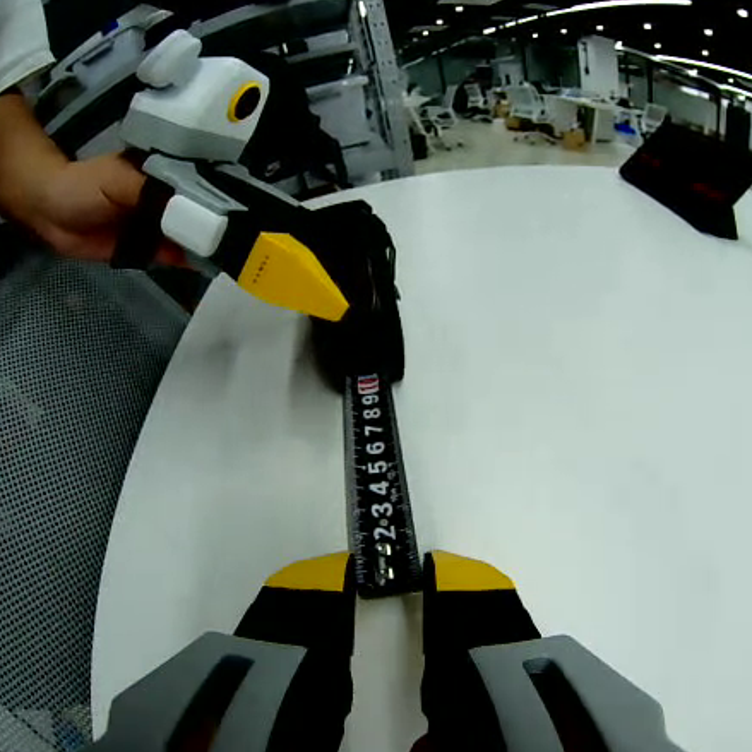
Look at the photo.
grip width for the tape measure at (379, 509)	0.9 in
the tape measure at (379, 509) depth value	4.8 in
